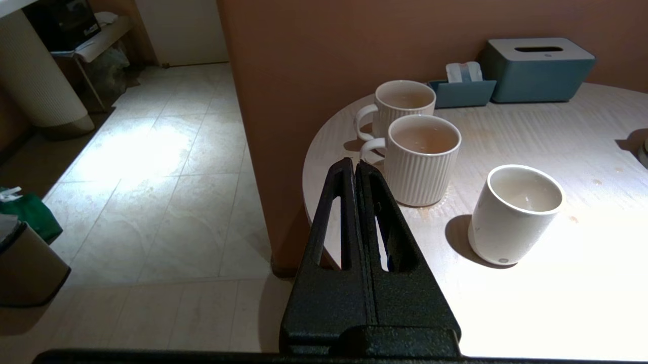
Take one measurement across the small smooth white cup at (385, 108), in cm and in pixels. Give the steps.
Real span: about 13.9 cm
Opposite edges: (353, 124), (430, 88)
Apparent span = sqrt((430 - 353)^2 + (124 - 88)^2) = 85 px
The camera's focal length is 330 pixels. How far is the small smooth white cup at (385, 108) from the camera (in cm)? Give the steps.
Distance from the camera = focal length * real span / apparent span = 330 * 13.9 / 85 = 54.0 cm
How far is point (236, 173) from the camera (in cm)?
163.7
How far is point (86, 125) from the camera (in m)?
1.900
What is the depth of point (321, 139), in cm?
59.3
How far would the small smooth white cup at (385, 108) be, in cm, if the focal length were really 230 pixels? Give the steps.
Distance from the camera = focal length * real span / apparent span = 230 * 13.9 / 85 = 37.6 cm
